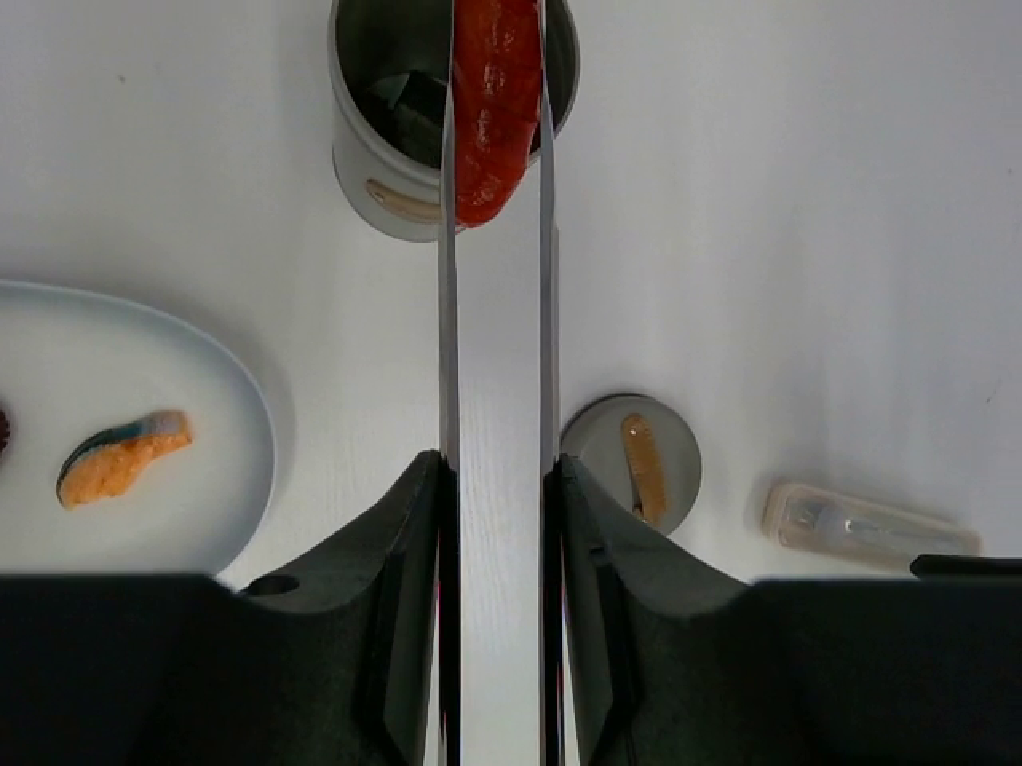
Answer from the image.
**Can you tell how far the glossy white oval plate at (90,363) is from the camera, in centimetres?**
About 34.8 centimetres

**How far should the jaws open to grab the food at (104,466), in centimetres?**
About 3.3 centimetres

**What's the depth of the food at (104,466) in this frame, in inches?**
About 13.7 inches

